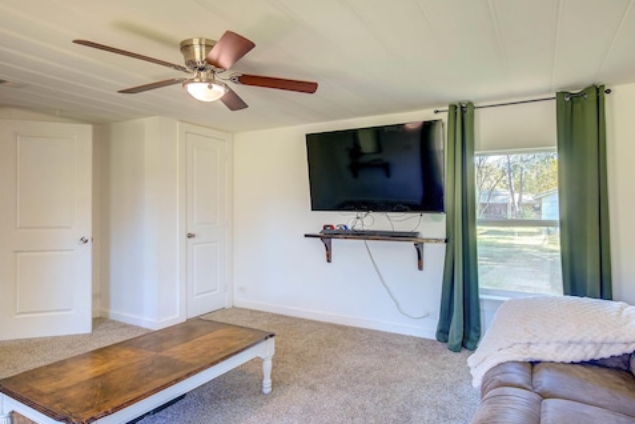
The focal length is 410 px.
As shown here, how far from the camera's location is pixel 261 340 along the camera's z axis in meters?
2.60

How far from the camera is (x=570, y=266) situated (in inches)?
119

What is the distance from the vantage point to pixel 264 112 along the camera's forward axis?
12.7 ft

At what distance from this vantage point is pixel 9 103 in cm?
357

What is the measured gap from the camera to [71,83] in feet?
9.59

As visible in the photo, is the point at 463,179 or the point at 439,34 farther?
the point at 463,179

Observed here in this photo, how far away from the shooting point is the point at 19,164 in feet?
12.3

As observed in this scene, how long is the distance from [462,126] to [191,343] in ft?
8.83

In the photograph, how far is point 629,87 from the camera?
295cm

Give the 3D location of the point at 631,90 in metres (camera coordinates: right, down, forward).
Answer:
(2.33, -0.90, 2.95)

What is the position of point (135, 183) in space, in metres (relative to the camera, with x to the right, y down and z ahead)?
(-1.87, -0.30, 4.21)

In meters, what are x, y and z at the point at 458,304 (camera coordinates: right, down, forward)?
(1.18, 0.77, 3.39)

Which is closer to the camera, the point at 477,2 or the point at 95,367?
the point at 477,2

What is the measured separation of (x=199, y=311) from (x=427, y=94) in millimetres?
3270

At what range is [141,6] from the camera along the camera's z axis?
1.81 metres

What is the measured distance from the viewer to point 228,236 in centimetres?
487

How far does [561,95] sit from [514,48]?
1.08 m

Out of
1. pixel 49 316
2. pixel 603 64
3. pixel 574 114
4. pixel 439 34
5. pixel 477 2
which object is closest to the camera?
pixel 477 2

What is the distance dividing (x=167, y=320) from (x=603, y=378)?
3654mm

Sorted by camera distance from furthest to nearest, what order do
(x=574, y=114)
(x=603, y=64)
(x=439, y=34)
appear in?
(x=574, y=114) > (x=603, y=64) > (x=439, y=34)

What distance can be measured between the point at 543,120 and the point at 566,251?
1066 millimetres

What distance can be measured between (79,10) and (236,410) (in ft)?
7.47

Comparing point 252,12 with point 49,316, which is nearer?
point 252,12
